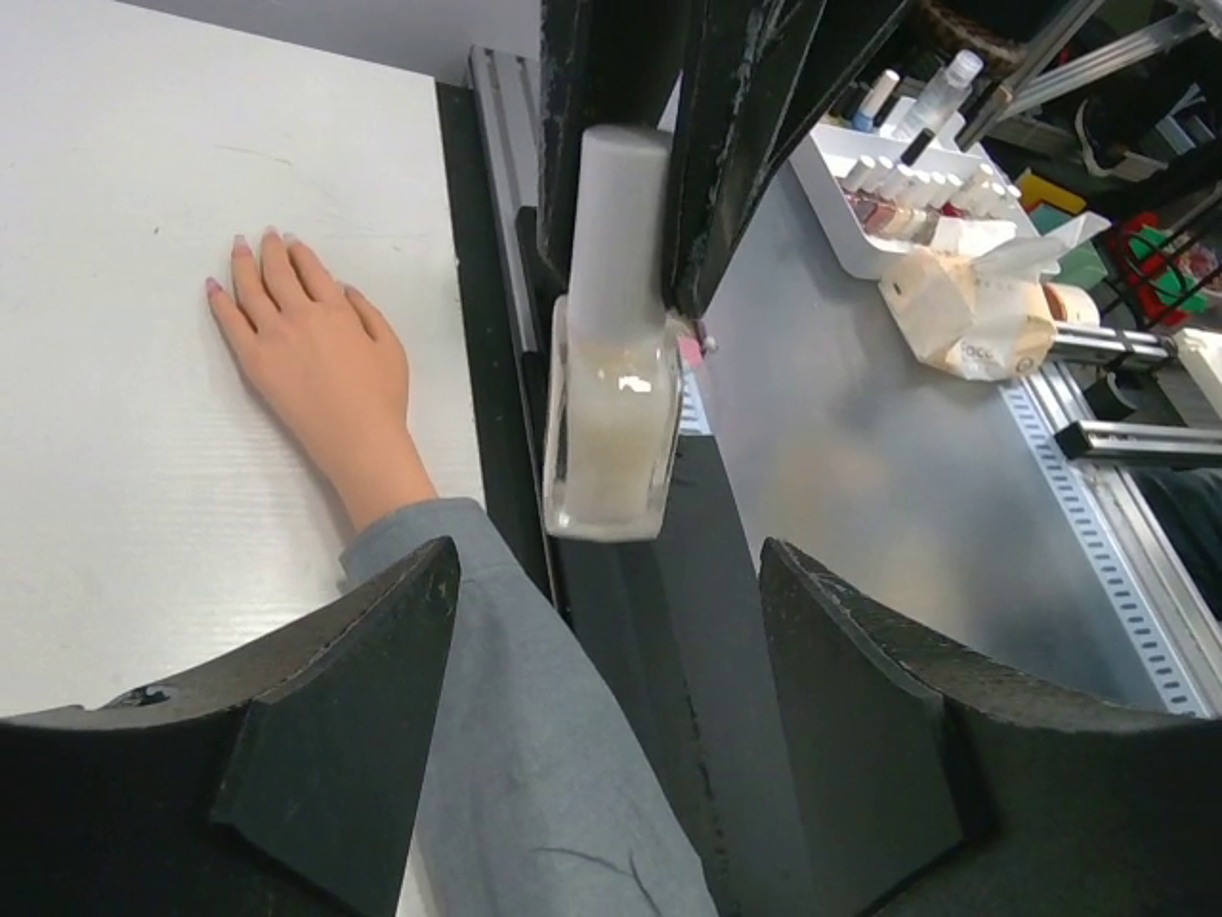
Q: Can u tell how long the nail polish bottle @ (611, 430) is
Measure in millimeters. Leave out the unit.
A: 68
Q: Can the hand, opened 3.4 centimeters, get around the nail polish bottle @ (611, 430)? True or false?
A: True
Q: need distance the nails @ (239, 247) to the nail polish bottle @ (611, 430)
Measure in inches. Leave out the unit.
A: 16
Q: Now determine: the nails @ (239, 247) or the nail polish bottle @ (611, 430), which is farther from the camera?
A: nails
